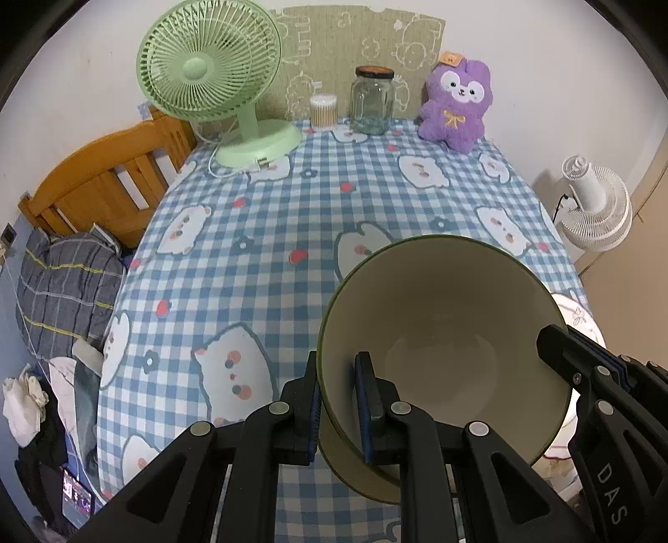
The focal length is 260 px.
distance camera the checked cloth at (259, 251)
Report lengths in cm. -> 30.0 centimeters or so.
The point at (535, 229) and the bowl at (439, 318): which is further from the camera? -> The point at (535, 229) lies farther out.
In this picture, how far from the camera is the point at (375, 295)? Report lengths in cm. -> I'd estimate 13.2 centimeters.
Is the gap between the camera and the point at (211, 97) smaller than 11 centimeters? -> no
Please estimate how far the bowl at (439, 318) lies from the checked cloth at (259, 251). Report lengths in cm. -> Around 22.8 centimeters, point to point.
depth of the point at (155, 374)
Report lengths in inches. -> I'd estimate 8.8 inches.
